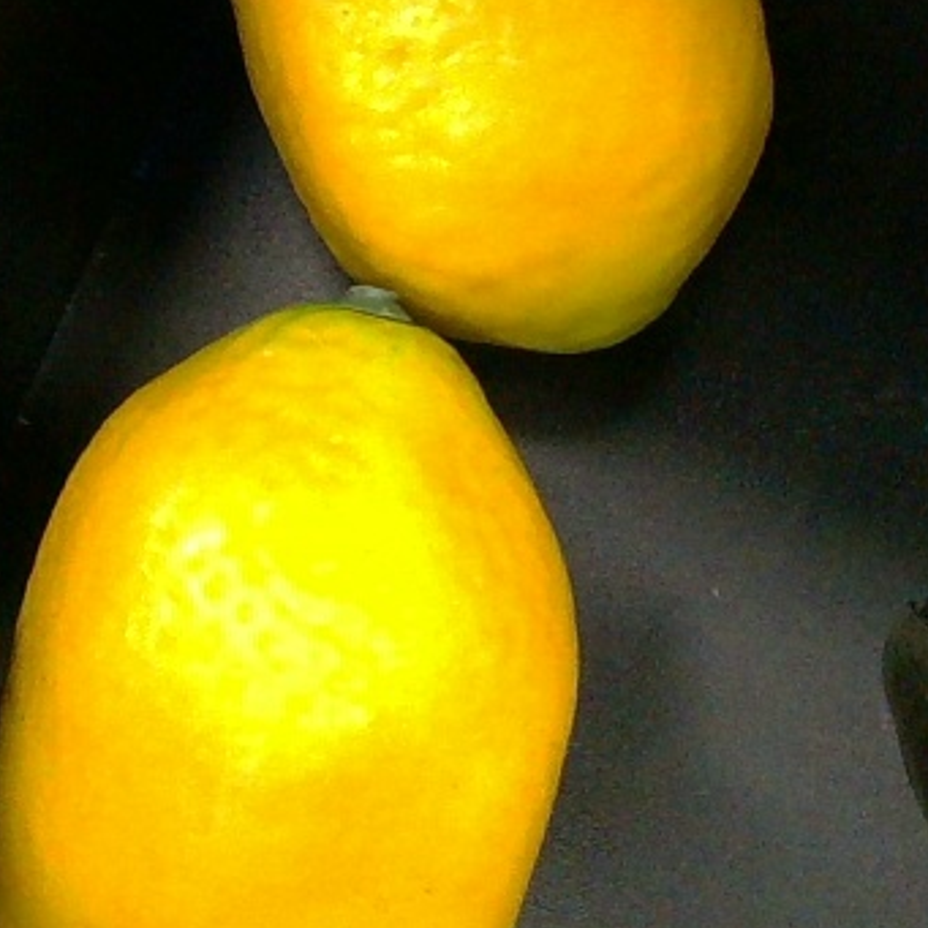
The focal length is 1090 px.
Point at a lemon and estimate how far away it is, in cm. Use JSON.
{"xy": [281, 736], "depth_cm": 8.3}
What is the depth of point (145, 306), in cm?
14.8
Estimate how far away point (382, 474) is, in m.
0.091
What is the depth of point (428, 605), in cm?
8.8
